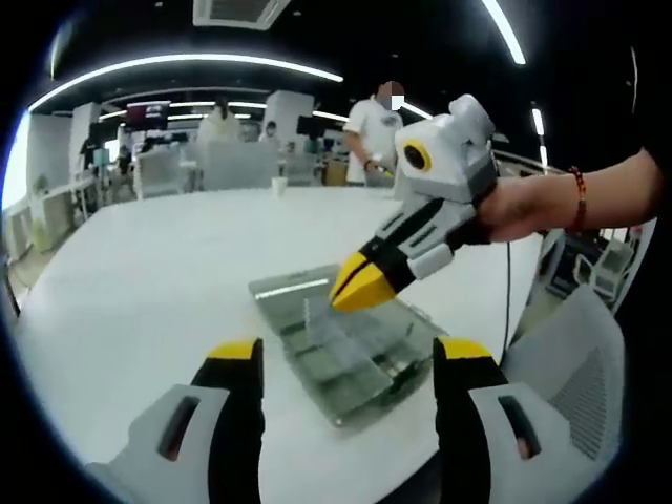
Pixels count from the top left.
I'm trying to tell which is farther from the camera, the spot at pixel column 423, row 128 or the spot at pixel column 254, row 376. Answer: the spot at pixel column 423, row 128
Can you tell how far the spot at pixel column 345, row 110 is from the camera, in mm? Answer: ~4928 mm
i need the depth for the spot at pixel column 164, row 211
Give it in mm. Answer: ~612 mm
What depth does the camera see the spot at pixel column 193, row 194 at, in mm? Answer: ~857 mm
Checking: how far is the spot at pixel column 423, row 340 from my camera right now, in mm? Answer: ~259 mm
